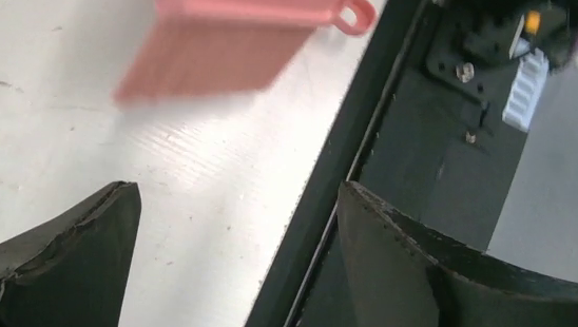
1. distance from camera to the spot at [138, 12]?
32.2 centimeters.
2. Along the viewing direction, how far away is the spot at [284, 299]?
36.1 centimeters.
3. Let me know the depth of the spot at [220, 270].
33.9 centimeters.
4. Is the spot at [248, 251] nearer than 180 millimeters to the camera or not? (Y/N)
N.
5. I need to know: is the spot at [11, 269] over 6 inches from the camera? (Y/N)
N.
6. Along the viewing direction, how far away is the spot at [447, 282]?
7.6 centimeters.
